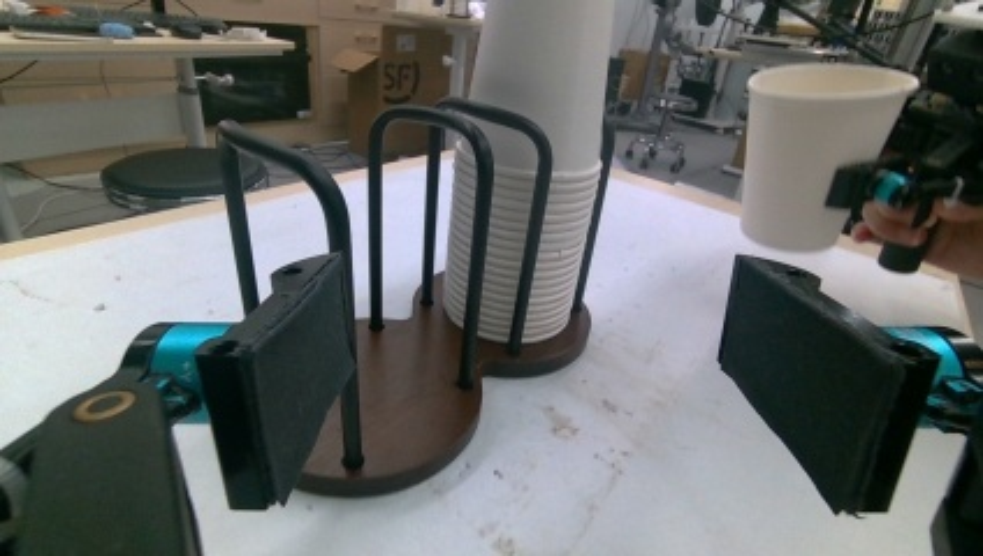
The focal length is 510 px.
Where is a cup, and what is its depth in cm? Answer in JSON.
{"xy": [824, 110], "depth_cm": 24.6}
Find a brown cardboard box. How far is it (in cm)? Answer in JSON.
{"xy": [399, 75], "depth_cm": 260.4}
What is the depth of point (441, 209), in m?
0.47
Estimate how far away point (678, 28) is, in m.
4.07
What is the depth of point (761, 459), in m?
0.23
